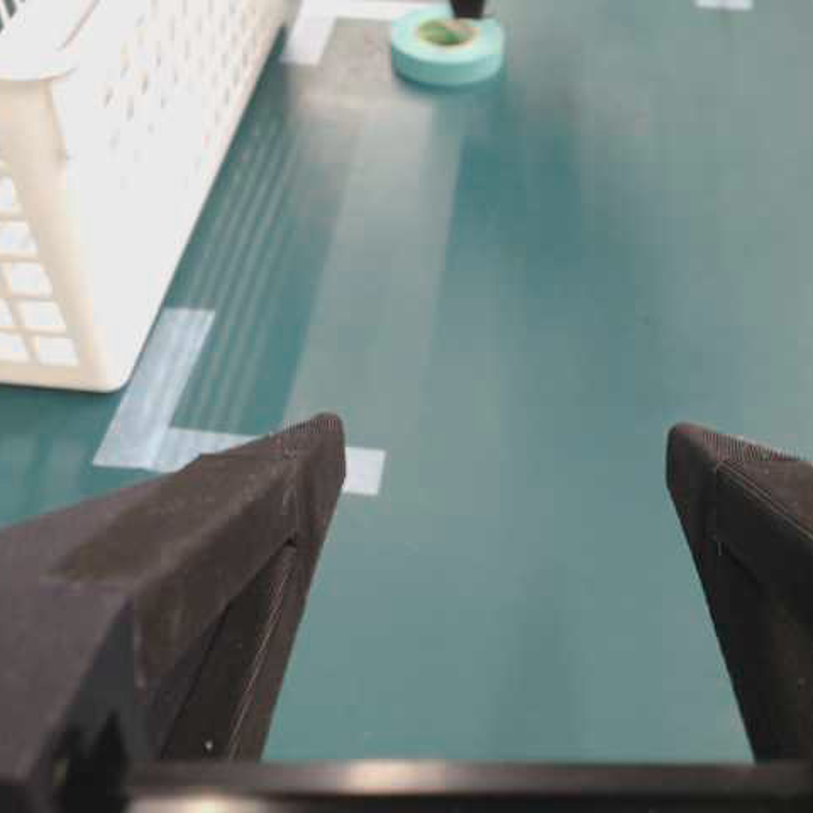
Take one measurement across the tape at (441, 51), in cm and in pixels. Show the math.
True size ≈ 5.1 cm
Edge pixels: (392, 44), (503, 44)
Size in the image = 503 - 392 = 111 px
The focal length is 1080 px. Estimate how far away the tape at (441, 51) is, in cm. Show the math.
Distance from the camera = focal length * true size / size in the image = 1080 * 5.1 / 111 = 49.6 cm
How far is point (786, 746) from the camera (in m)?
0.123
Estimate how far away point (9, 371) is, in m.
0.340
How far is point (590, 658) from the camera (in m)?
0.291
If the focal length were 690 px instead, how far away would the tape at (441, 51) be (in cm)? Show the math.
Distance from the camera = focal length * true size / size in the image = 690 * 5.1 / 111 = 31.7 cm
